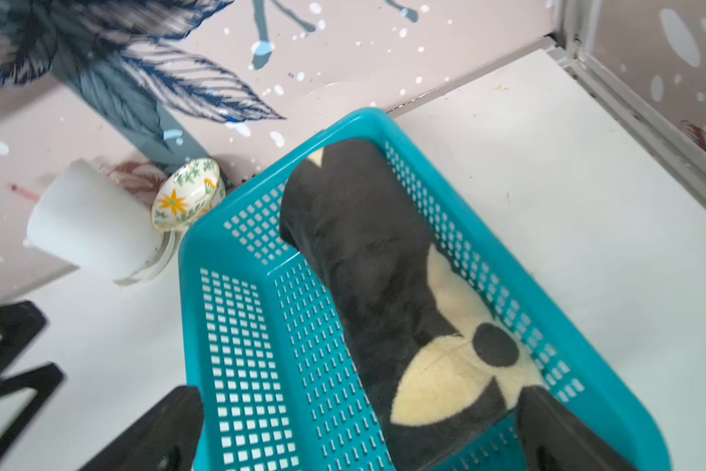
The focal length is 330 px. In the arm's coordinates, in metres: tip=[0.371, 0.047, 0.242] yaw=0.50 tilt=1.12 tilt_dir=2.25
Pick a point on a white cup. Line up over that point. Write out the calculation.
White cup: pixel (92, 224)
Spot straight below the gripper: (433, 439)
Error right in the image ~ -0.379 m
Error up in the image ~ 0.208 m
Image right, in the arm's axes = (cos(yaw), sin(yaw)) = (cos(0.50), sin(0.50)) = (0.878, 0.479)
Image up, in the arm's axes = (-sin(yaw), cos(yaw)) = (-0.479, 0.878)
Move = error right * image right + error up * image up = -0.379 * (0.878, 0.479) + 0.208 * (-0.479, 0.878) = (-0.432, 0.001) m
Target = tip + move = (0.371, 0.047) + (-0.432, 0.001) = (-0.061, 0.048) m
Length of the move = sqrt((-0.432)**2 + 0.001**2) = 0.432 m
Lined up before moving (within 0.02 m)? 0.432 >= 0.02, so no
